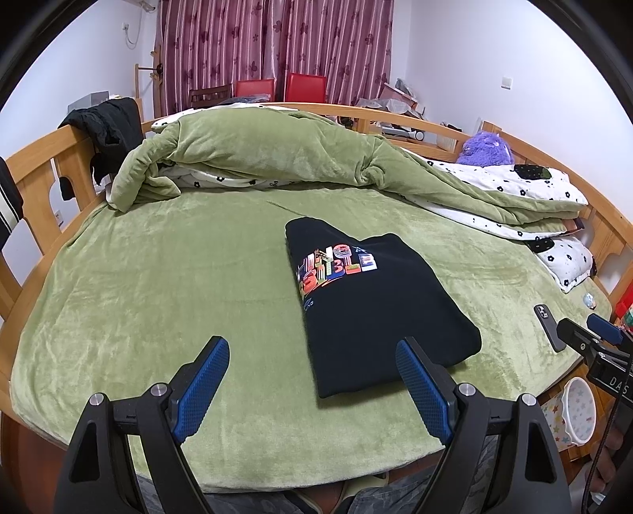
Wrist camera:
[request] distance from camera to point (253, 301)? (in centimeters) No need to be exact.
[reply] approx. 42 cm
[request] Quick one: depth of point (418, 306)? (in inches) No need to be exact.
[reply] approx. 14 in
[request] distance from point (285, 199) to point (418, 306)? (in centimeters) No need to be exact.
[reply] approx. 52 cm
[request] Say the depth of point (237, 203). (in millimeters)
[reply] approx. 682 mm
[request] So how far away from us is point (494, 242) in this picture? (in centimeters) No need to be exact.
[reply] approx. 65 cm
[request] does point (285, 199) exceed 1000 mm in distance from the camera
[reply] nope
